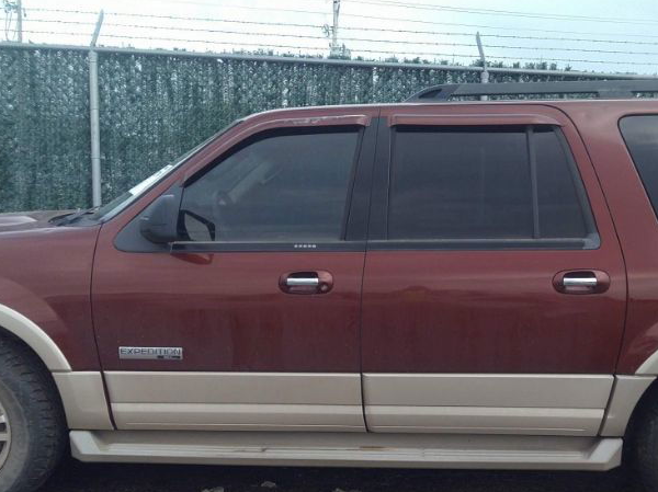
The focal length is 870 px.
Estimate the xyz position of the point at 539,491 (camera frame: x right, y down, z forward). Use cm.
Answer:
(108, 127, 436)

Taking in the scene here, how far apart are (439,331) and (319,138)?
1.06m

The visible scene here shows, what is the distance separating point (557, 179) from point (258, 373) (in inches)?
62.1

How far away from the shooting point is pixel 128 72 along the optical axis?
25.4 feet

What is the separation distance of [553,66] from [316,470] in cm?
517

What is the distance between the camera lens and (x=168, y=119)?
7.81 metres

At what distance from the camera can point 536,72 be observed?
8.20m

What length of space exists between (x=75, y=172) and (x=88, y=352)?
13.5 ft

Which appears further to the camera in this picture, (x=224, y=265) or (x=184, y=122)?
(x=184, y=122)

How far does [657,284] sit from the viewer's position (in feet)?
11.8

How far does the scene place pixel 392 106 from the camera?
13.3 feet

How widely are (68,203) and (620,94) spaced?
507cm

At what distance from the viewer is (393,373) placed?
3.75m

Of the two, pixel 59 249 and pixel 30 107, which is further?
pixel 30 107

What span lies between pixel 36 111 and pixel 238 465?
4553 millimetres

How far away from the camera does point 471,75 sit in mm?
8101

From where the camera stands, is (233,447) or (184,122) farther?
(184,122)

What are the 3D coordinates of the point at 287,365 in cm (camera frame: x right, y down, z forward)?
(-18, 52, 380)

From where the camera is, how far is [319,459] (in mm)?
3841

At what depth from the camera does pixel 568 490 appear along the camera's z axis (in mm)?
4379

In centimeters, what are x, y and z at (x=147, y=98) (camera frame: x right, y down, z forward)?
(-157, -128, 777)
